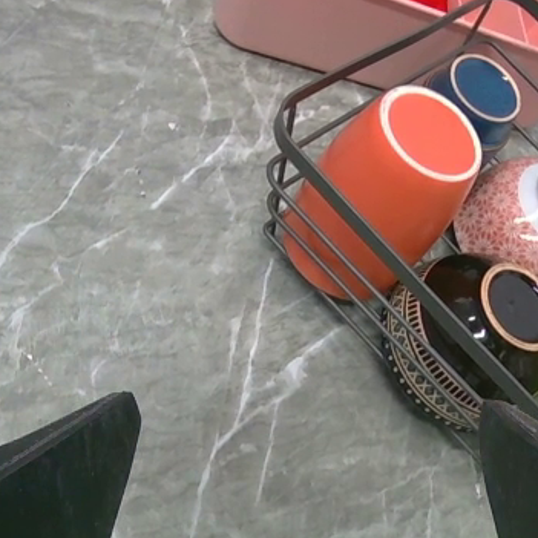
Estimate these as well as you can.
Q1. whats the distance gripper tips -> the small dark-blue cup seen at (477, 83)
A1. Something like 28.8 centimetres.

Q2. For the orange mug seen at (405, 158), what's the left/right correction for the gripper?
A2. Best guess: 3.8 centimetres right.

Q3. how far in front of the tool tip is the orange mug seen at (405, 158), along the approach
A3. 15.9 centimetres or so.

